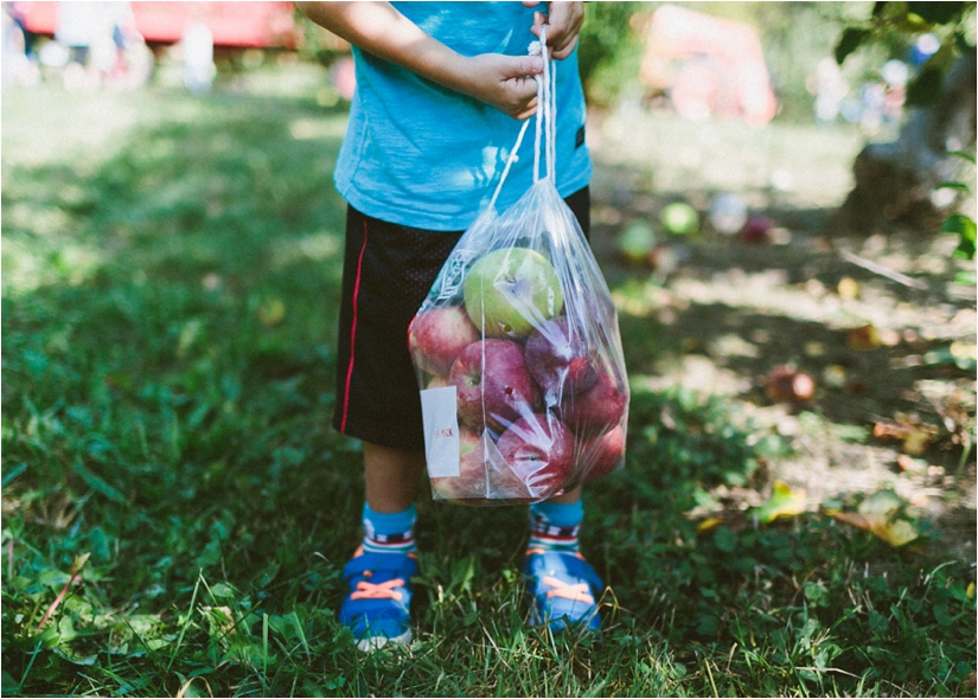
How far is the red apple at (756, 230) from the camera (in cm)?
405.5
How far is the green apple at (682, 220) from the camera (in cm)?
422.7
